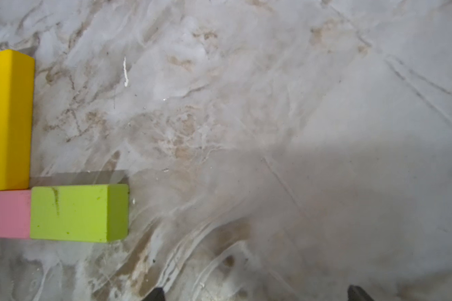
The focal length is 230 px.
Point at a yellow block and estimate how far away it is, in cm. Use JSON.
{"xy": [7, 66], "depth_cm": 15.5}
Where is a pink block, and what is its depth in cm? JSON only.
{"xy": [1, 209], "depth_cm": 14.7}
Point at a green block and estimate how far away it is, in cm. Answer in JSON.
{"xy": [84, 212], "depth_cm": 12.8}
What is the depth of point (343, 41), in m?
0.11
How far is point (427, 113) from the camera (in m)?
0.10
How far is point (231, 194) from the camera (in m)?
0.12
